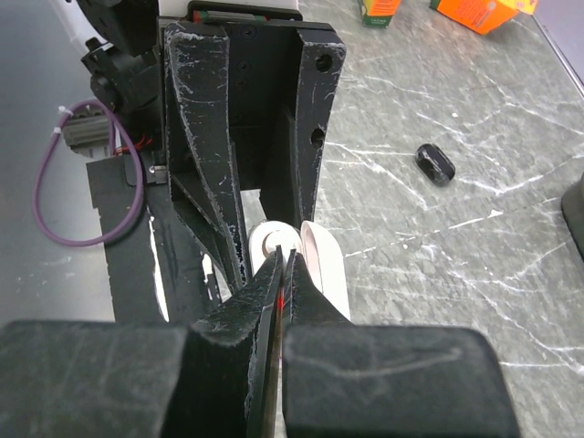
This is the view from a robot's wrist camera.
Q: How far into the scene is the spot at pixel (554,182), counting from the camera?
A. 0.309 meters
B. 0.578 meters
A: B.
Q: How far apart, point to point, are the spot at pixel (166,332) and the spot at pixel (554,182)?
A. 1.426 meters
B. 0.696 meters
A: B.
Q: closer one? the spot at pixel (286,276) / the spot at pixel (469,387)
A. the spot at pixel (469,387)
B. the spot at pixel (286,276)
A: A.
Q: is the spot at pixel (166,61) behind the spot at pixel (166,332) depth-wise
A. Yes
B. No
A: A.
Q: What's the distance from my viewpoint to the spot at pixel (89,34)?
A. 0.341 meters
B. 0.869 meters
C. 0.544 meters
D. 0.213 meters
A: A.
